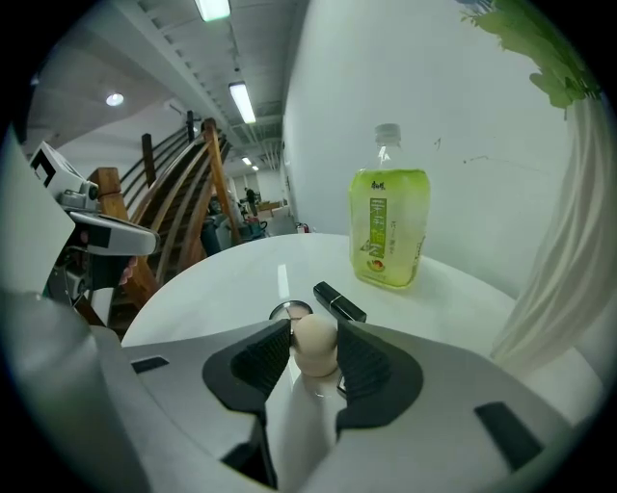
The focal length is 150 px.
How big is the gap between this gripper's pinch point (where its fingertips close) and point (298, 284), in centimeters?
12.7

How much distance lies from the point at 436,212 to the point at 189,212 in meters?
2.134

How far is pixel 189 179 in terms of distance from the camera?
4.425 ft

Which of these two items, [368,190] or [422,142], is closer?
[368,190]

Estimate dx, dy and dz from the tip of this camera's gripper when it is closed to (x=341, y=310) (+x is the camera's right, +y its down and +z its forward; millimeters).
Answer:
(37, 11, 44)

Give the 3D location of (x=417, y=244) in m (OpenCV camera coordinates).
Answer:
(0.119, -0.008, 0.147)

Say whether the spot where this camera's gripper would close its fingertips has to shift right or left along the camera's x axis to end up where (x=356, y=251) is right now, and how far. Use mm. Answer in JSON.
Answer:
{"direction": "right", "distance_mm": 66}

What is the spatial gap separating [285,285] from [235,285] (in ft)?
0.325

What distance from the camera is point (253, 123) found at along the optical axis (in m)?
2.386

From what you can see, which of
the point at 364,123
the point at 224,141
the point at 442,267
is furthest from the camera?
the point at 224,141

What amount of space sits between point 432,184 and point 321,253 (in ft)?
0.912

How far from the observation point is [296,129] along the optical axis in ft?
4.355

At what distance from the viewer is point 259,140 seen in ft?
10.458

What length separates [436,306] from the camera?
14.5 centimetres

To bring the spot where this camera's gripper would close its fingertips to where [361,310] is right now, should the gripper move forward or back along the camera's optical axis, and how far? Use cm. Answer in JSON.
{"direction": "forward", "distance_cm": 3.6}

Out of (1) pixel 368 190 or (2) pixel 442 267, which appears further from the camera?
(2) pixel 442 267

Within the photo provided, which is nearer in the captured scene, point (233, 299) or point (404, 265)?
point (404, 265)

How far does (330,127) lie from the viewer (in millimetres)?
598

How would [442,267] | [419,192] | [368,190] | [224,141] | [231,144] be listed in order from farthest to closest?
[231,144]
[224,141]
[442,267]
[368,190]
[419,192]

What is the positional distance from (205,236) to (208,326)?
210.8 centimetres

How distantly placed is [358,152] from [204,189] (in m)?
2.276

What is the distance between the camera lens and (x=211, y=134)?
69.31 inches

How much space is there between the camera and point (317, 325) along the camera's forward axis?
0.101 metres

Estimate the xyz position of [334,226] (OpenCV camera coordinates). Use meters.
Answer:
(0.126, -0.152, 0.898)

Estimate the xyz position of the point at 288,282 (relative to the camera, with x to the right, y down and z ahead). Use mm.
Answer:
(-42, 53, 240)

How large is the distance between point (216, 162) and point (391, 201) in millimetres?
2904

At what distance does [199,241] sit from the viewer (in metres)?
1.528
